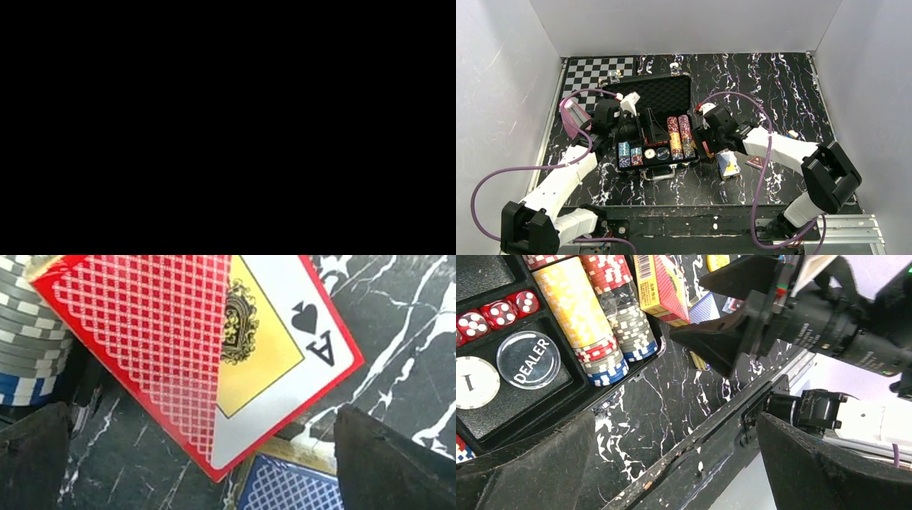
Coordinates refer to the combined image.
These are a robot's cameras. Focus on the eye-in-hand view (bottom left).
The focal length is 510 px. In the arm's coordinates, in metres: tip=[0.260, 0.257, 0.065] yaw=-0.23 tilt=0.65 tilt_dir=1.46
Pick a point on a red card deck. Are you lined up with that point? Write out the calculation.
Red card deck: at (203, 294)
Going straight down, the gripper lands at: (201, 411)
Offset right in the picture ≈ 0.001 m
Offset up in the picture ≈ 0.036 m
Picture right, in the arm's axes = (cos(yaw), sin(yaw)) = (cos(-0.23), sin(-0.23)) = (0.974, -0.228)
Picture up, in the arm's axes = (-sin(yaw), cos(yaw)) = (0.228, 0.974)
Move = offset right × picture right + offset up × picture up = 0.001 × (0.974, -0.228) + 0.036 × (0.228, 0.974) = (0.009, 0.035) m
New position = tip + move = (0.260, 0.257) + (0.009, 0.035) = (0.269, 0.292) m
Length of the move = √(0.009² + 0.035²) = 0.036 m
Lined up (within 0.02 m)? 0.036 ≥ 0.02, so no
